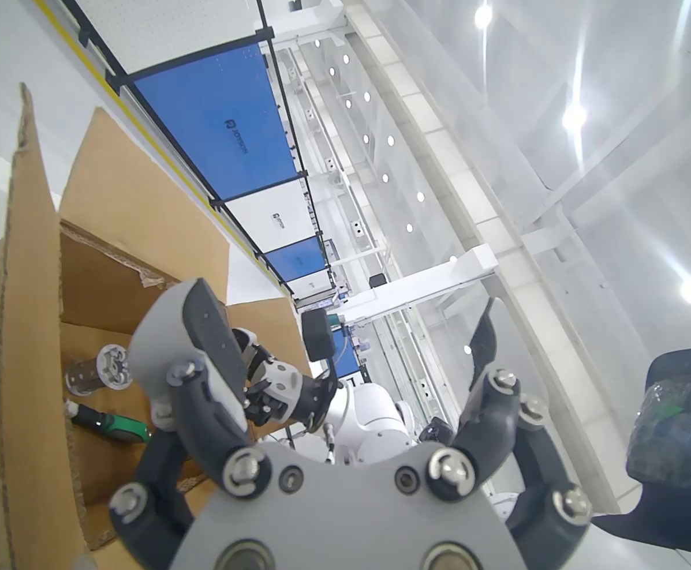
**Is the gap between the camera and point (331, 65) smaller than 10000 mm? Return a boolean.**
True

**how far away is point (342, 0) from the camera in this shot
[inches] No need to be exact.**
Close to 237 in.

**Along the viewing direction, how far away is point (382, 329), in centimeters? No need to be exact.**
Depth: 744 cm.

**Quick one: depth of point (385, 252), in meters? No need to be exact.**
The depth is 7.32 m.

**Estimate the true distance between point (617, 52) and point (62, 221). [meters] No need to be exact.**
Looks like 4.94 m.

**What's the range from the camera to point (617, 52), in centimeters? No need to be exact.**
That's 268 cm.

